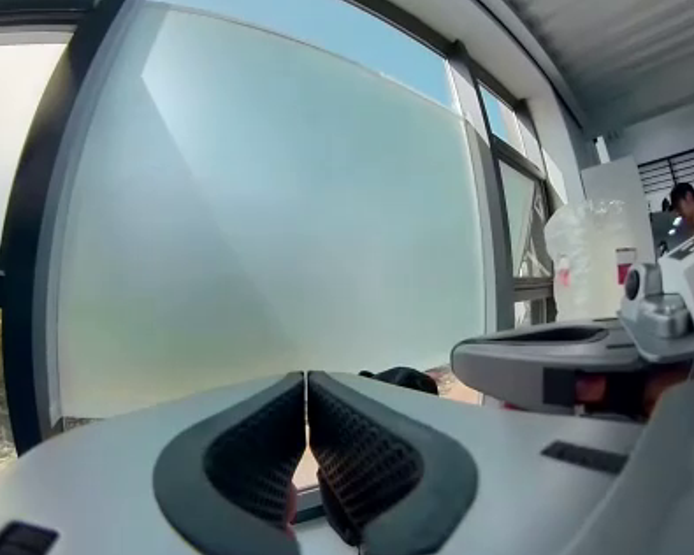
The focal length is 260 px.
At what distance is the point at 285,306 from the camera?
0.705 m

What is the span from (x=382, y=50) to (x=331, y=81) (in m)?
0.467

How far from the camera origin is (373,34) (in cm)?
98.5

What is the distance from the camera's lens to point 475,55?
1371mm

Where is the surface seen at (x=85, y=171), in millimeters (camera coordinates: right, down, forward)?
(-617, -240, 412)

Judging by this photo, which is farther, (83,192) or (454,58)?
(454,58)

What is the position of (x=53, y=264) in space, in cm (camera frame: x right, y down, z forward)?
(-61.6, -0.6, 36.1)

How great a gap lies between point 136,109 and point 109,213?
0.296 meters

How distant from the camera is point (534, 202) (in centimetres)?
177.3

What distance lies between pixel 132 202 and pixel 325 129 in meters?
0.631

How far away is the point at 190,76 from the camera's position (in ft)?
1.788

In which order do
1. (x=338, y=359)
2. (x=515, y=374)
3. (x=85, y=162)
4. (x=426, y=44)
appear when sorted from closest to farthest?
(x=515, y=374) → (x=85, y=162) → (x=338, y=359) → (x=426, y=44)

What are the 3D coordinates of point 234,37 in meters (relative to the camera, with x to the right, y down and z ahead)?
(-0.344, -0.791, 0.612)

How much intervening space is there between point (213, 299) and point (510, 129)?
2352mm

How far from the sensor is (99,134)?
0.422 metres

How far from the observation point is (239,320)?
63.5 cm

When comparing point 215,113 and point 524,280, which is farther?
point 524,280

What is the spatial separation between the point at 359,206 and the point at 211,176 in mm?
470

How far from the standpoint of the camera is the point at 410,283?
38.20 inches

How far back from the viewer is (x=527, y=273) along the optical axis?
64.93 inches

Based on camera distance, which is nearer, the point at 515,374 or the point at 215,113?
the point at 515,374

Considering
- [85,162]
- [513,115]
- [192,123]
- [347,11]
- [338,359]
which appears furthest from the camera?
[513,115]

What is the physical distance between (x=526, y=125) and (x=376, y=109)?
5.570 feet
